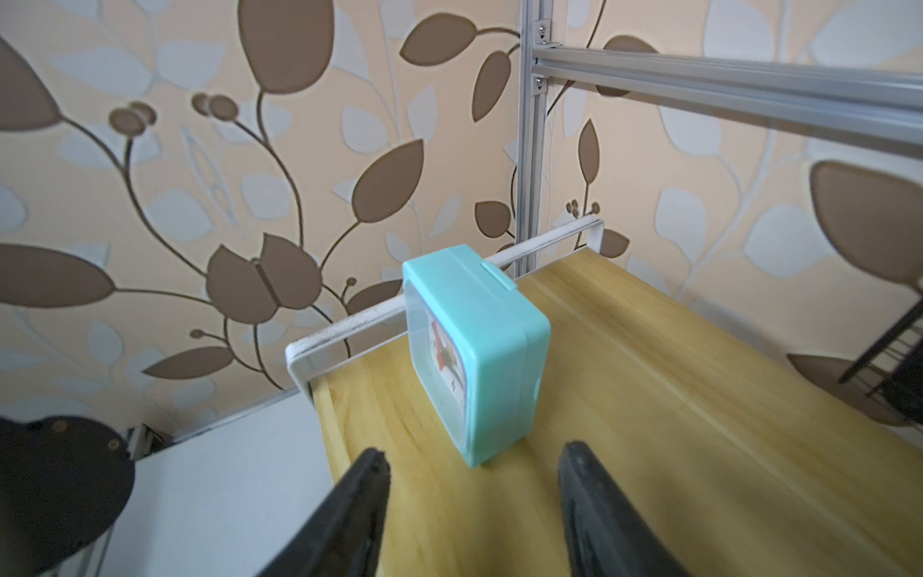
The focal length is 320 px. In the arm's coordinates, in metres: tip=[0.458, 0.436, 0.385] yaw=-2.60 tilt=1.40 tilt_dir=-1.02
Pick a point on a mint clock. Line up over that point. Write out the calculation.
Mint clock: pixel (479, 359)
Going straight down, the gripper lands at: (478, 520)
Offset right in the picture ≈ 0.004 m
Offset up in the picture ≈ 0.020 m
Picture right, in the arm's axes = (cos(yaw), sin(yaw)) = (cos(-2.60), sin(-2.60)) = (-0.857, -0.516)
Picture up, in the arm's axes = (-sin(yaw), cos(yaw)) = (0.516, -0.857)
Move = offset right * picture right + offset up * picture up = 0.004 * (-0.857, -0.516) + 0.020 * (0.516, -0.857) = (0.007, -0.019) m
New position = tip + move = (0.458, 0.436) + (0.007, -0.019) = (0.465, 0.417) m
Distance to move = sqrt(0.007^2 + (-0.019)^2) = 0.02025 m
Lined up to begin with (within 0.02 m)? 0.02025 >= 0.02, so no
